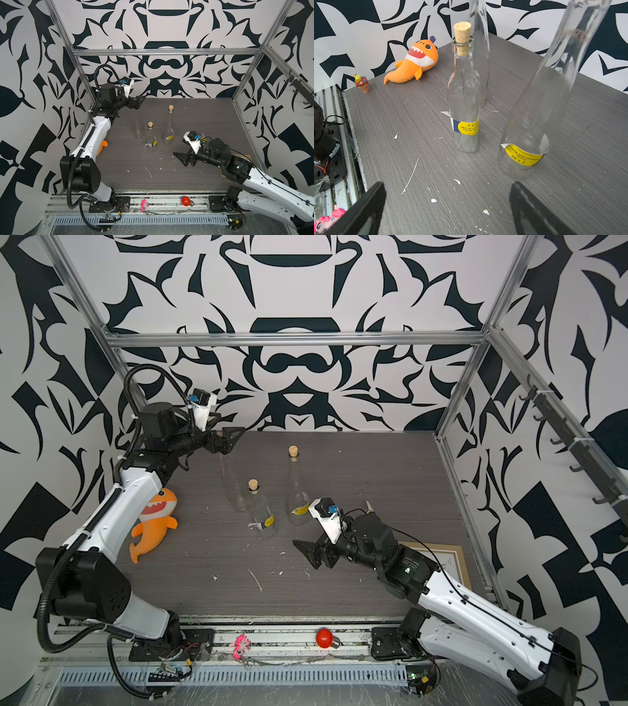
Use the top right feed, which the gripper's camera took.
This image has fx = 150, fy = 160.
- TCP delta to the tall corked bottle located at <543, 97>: Right: 108 millimetres, then up: 14 millimetres, then forward: 99 millimetres.
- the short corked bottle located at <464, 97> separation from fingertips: 159 millimetres.
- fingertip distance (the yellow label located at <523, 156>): 183 millimetres.
